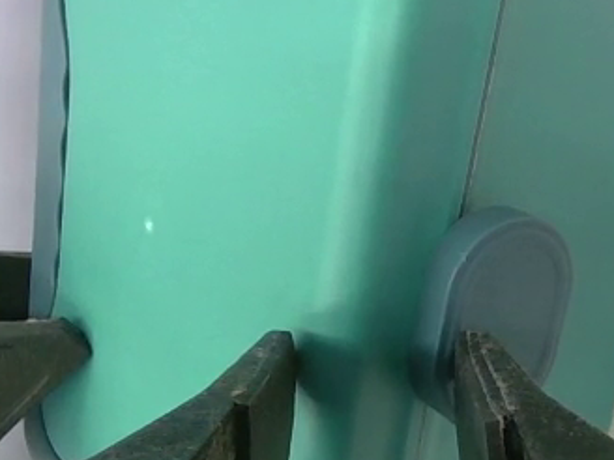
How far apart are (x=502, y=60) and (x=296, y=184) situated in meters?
0.05

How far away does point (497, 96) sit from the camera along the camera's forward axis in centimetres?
15.3

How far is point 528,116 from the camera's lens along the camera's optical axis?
0.16 m

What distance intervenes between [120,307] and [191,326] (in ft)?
0.12

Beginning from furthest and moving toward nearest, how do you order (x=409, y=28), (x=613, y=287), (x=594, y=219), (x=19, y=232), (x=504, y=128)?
(x=19, y=232) > (x=613, y=287) > (x=594, y=219) > (x=504, y=128) > (x=409, y=28)

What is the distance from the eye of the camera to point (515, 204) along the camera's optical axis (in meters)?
0.17

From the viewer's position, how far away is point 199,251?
0.18 metres

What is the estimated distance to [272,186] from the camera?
15.8cm

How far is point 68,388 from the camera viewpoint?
0.24 meters

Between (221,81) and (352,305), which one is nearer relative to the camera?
(352,305)

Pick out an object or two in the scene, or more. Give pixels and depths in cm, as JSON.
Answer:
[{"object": "round latch", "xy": [495, 294], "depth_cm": 15.1}]

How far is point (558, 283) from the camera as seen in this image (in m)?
0.16

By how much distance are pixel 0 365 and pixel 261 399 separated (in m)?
0.14

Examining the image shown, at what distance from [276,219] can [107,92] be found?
7.9 cm

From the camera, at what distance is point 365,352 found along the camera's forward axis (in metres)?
0.15

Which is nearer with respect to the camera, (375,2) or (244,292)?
(375,2)

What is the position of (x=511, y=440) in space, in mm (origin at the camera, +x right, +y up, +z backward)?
(26, -27, -90)

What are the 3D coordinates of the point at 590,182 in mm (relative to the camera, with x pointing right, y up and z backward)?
(77, 13, -193)
